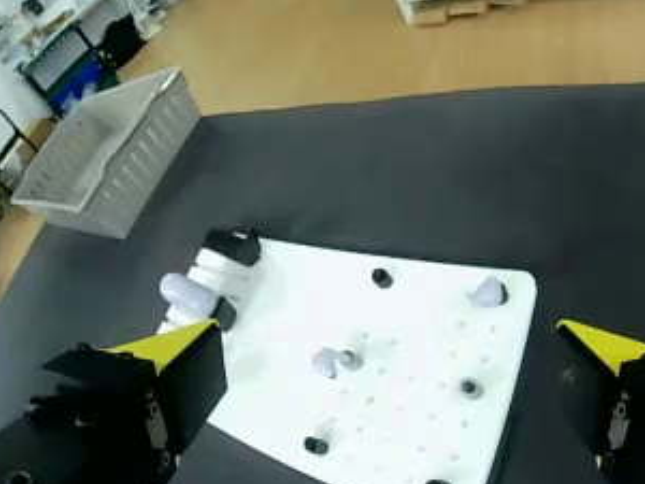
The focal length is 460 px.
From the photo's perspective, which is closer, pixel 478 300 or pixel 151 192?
pixel 478 300

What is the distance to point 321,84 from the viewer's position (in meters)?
1.97

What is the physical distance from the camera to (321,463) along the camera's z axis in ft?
0.86

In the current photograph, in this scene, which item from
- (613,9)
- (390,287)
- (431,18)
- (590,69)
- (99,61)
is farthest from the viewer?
(99,61)

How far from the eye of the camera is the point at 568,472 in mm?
192

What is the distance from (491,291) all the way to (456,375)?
0.179 ft

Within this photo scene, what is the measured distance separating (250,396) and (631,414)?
0.28 metres

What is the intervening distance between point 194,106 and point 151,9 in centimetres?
486.5

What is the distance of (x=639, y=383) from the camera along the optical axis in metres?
0.06

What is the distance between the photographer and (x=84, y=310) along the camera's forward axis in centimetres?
50.0

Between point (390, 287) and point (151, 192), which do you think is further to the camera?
point (151, 192)

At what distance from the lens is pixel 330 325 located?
31.4 centimetres

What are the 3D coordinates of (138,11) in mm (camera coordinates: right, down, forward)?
(-2101, -2363, 4209)

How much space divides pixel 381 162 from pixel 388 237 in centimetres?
8.2

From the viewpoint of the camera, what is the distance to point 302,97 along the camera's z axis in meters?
1.98

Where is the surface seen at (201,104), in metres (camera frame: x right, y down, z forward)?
(-0.719, -0.763, 2.481)

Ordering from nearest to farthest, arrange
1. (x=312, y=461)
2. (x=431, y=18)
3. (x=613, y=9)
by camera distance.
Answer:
(x=312, y=461) < (x=613, y=9) < (x=431, y=18)

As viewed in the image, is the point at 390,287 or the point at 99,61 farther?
the point at 99,61

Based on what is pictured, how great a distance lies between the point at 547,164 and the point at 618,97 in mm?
91

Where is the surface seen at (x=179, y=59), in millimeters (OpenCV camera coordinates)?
(-1144, -1346, 3186)

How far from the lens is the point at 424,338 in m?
0.27

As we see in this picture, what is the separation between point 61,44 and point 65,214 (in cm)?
411.7

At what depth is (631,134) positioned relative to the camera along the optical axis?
27.4 centimetres
